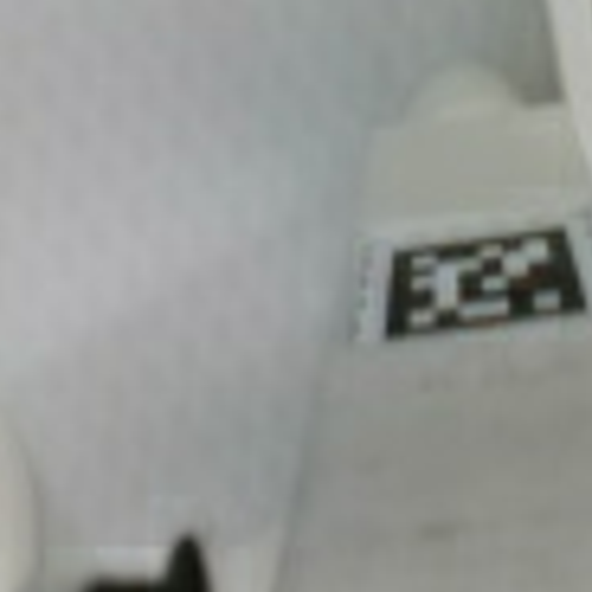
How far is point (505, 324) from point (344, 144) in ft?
0.295

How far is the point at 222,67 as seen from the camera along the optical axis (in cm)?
18.7

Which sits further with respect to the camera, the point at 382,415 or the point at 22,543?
the point at 22,543

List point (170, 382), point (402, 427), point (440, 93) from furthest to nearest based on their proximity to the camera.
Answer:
point (170, 382) → point (440, 93) → point (402, 427)

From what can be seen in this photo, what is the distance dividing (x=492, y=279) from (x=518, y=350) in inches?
0.64

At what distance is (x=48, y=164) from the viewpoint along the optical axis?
194mm

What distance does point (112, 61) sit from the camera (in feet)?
0.620

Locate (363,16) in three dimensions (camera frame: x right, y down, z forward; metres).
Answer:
(0.012, -0.028, 0.181)

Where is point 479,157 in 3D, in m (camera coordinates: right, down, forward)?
(0.027, -0.011, 0.147)

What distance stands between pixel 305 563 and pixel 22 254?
13.6 cm

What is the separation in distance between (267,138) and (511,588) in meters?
0.127

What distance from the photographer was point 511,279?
0.352ft

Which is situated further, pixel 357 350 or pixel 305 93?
pixel 305 93

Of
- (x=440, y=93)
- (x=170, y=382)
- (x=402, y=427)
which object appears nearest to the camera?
(x=402, y=427)

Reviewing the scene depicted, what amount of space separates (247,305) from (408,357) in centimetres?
9.9

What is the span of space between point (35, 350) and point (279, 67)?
0.178 feet

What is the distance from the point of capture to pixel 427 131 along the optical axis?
0.166 metres

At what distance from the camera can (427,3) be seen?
0.589 ft

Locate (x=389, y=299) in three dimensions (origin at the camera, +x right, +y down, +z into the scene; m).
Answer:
(0.010, 0.000, 0.108)

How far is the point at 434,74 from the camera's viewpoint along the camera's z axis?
181mm

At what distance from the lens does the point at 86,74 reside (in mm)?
190

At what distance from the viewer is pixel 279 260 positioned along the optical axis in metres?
0.191

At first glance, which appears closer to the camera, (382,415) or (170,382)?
(382,415)
